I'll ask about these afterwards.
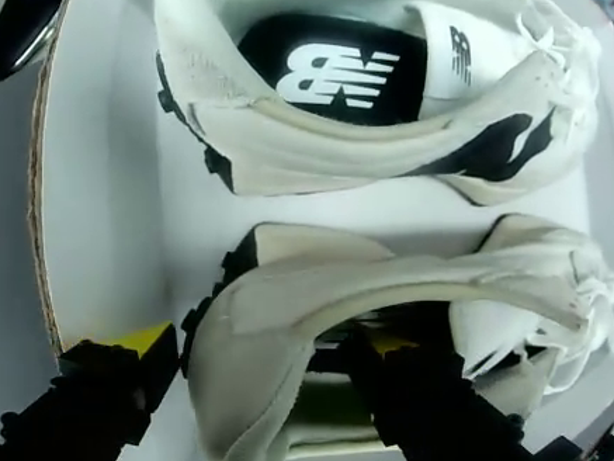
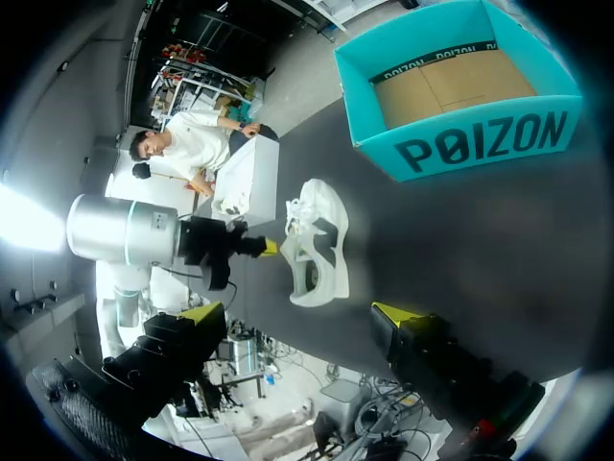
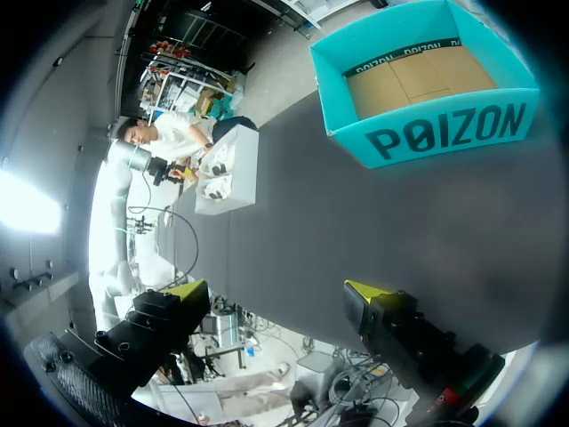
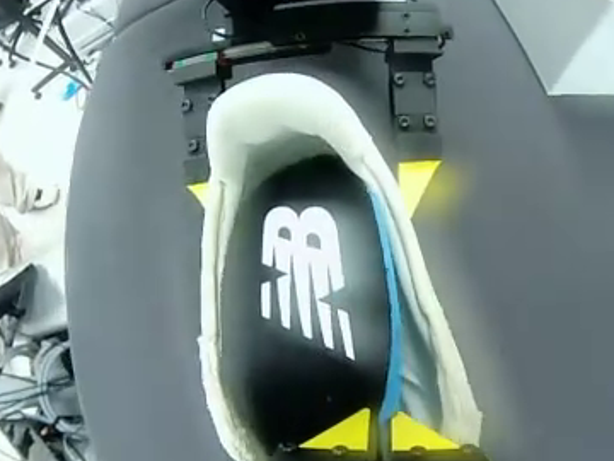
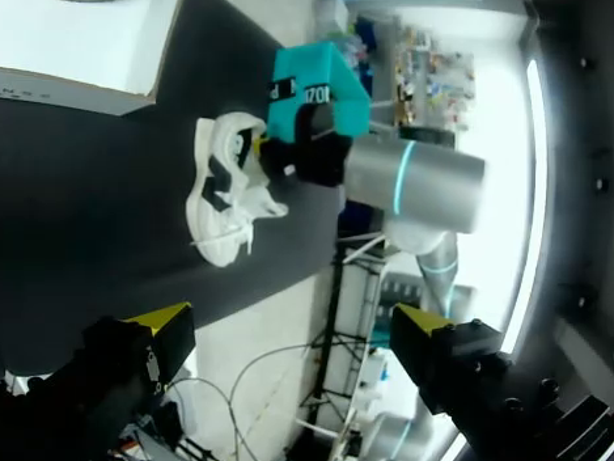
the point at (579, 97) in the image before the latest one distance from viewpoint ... 19.4 cm
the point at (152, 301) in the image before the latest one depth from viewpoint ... 22.6 cm
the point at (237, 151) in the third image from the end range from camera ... 60.6 cm
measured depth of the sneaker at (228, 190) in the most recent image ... 44.0 cm
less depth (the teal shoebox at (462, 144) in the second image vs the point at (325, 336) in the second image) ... the teal shoebox at (462, 144) in the second image
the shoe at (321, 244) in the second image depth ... 39.9 cm
